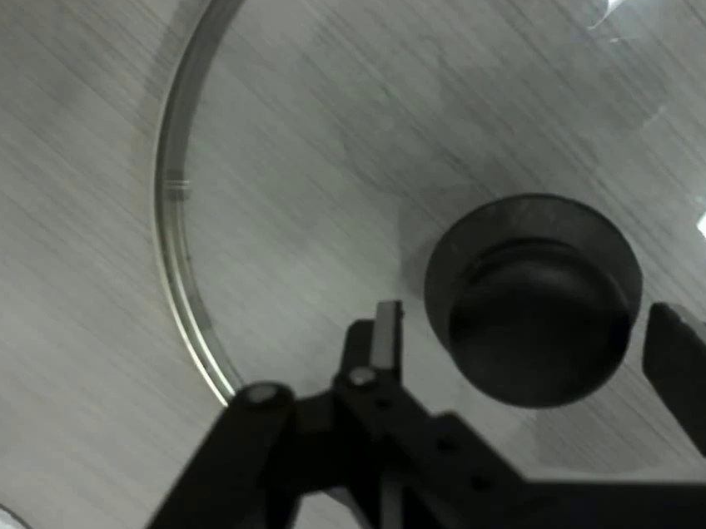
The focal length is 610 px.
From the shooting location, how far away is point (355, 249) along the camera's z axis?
0.212 meters

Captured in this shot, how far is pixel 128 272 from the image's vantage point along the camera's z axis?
0.775ft

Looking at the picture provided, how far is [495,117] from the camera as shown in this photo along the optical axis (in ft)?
0.601

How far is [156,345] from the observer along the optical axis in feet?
0.812

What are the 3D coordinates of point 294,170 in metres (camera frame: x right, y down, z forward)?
(-0.019, -0.031, 0.205)

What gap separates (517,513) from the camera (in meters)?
0.078

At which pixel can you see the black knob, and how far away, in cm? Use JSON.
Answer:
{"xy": [540, 324], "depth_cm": 15.3}

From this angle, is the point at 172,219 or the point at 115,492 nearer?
the point at 172,219

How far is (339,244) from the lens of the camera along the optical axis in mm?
212

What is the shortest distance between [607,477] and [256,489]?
183 mm

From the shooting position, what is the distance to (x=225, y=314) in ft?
0.770

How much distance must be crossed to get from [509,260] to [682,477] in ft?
0.449

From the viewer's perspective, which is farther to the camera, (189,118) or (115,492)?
(115,492)

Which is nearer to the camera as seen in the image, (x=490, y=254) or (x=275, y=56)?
(x=490, y=254)

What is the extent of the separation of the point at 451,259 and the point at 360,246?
0.048 m

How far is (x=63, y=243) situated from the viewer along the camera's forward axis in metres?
0.237

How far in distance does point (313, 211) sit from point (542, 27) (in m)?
0.092

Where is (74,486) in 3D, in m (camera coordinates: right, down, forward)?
(-0.125, 0.100, 0.289)
